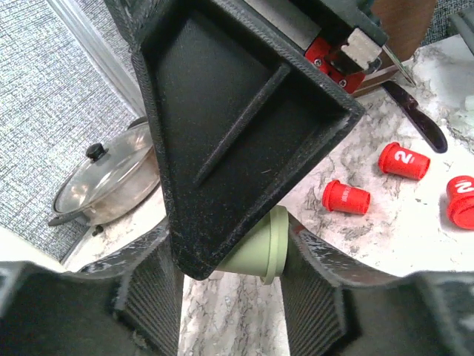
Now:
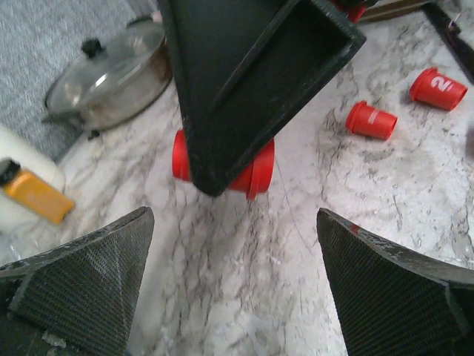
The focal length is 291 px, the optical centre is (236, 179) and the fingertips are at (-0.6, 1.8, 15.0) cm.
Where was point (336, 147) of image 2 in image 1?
[318, 226]
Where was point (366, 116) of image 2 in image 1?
[339, 194]
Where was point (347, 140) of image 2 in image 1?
[328, 218]
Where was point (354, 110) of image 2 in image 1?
[327, 189]
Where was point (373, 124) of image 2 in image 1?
[347, 201]
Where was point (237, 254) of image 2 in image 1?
[228, 351]
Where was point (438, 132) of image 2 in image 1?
[412, 202]
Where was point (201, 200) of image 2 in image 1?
[194, 292]
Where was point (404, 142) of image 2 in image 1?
[381, 215]
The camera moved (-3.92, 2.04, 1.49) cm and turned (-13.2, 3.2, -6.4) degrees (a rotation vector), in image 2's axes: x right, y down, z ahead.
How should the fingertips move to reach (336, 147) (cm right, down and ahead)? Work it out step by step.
In image 1: (318, 226)
Lens distortion: small
Without the rotation = (318, 226) rotated by (13.2, -3.2, 6.4) degrees = (298, 166)
Disparity in x = 298 - 336 = -38 px
Pixels from centre = 298 - 236 = 62 px
Depth = (focal length * move right - pixels from centre * move ahead) / disparity = (291 * (-3.92) - 62 * 1.49) / (-38) = (-1140.72 - 92.38) / (-38) = -1233.1 / (-38) = 32.4 cm
Right of the camera = (x - centre x) * depth / focal length = (336 - 236) * 32.4 / 291 = 11.1 cm
Down from the camera = (y - centre y) * depth / focal length = (147 - 179) * 32.4 / 291 = -3.6 cm
From the fingertips = (right, down, depth) - fingertips = (11.1, -3.6, 32.4) - (-0.6, 1.8, 15.0) = (11.7, -5.4, 17.4) cm
Between the fingers? no
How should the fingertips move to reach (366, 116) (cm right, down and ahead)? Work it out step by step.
In image 1: (339, 194)
Lens distortion: small
Without the rotation = (339, 194) rotated by (13.2, -3.2, 6.4) degrees = (323, 137)
Disparity in x = 323 - 366 = -43 px
Pixels from centre = 323 - 236 = 87 px
Depth = (focal length * move right - pixels from centre * move ahead) / disparity = (291 * (-3.92) - 87 * 1.49) / (-43) = (-1140.72 - 129.63) / (-43) = -1270.35 / (-43) = 29.5 cm
Right of the camera = (x - centre x) * depth / focal length = (366 - 236) * 29.5 / 291 = 13.2 cm
Down from the camera = (y - centre y) * depth / focal length = (116 - 179) * 29.5 / 291 = -6.4 cm
From the fingertips = (right, down, depth) - fingertips = (13.2, -6.4, 29.5) - (-0.6, 1.8, 15.0) = (13.8, -8.2, 14.5) cm
Between the fingers? no
